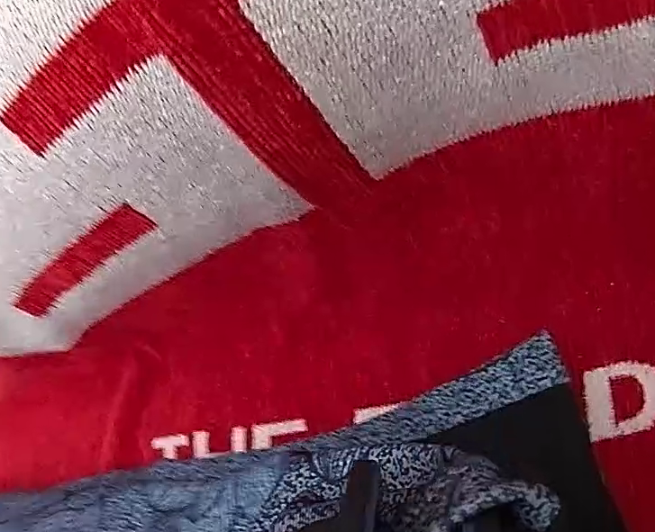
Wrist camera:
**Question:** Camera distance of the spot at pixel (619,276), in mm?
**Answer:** 194 millimeters.

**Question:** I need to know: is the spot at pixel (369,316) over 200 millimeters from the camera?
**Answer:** Yes.

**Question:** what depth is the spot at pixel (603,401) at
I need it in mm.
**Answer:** 182 millimeters, roughly.

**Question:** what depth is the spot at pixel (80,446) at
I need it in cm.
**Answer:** Roughly 31.7 centimeters from the viewpoint.

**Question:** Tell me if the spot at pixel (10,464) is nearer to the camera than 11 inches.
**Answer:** No.

